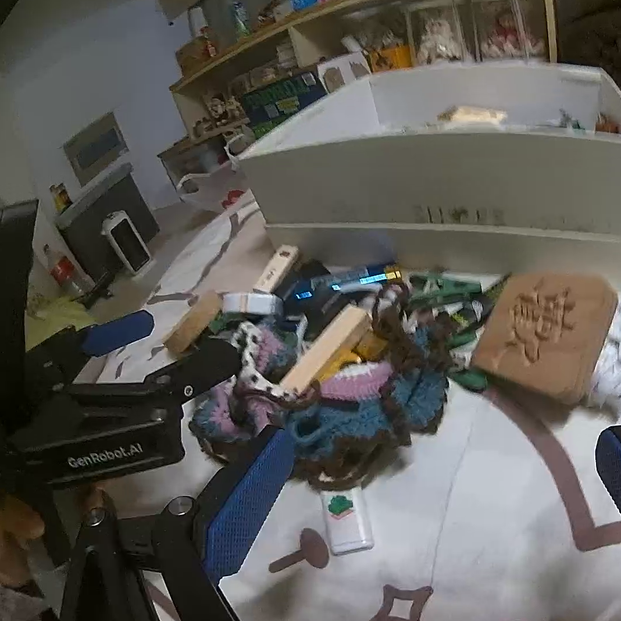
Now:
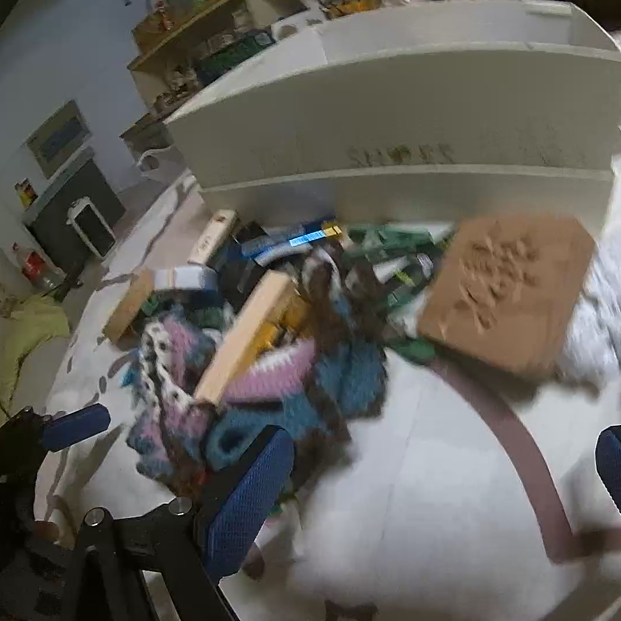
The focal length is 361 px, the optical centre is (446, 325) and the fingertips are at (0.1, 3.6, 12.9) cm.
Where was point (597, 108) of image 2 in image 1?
out of view
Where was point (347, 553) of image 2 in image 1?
[407, 542]
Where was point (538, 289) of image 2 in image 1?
[573, 333]
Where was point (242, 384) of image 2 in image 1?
[328, 384]
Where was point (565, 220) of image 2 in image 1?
[594, 277]
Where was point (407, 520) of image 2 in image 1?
[461, 515]
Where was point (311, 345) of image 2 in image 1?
[388, 365]
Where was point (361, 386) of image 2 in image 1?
[424, 404]
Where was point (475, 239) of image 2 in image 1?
[523, 292]
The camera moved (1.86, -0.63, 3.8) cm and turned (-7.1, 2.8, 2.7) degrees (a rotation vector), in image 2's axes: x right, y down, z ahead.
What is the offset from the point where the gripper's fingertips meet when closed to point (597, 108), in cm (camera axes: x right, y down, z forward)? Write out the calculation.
Same point in image 1: out of view, so can't triangulate
Depth ≈ 13.8 cm
Right of the camera ≈ 7.2 cm
Down from the camera ≈ -10.4 cm
From the fingertips = (right, down, depth) - fingertips = (7.2, -10.4, 13.8) - (0.1, 3.6, 12.9) = (7.1, -14.0, 0.9) cm
Between the fingers? no
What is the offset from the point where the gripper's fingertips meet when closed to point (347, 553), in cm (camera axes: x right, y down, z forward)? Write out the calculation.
Same point in image 1: (407, 542)
Lens distortion: too large to triangulate
Depth ≈ 12.0 cm
Right of the camera ≈ -4.0 cm
Down from the camera ≈ 9.2 cm
From the fingertips = (right, down, depth) - fingertips = (-4.0, 9.2, 12.0) - (0.1, 3.6, 12.9) = (-4.1, 5.6, -0.9) cm
Between the fingers? no
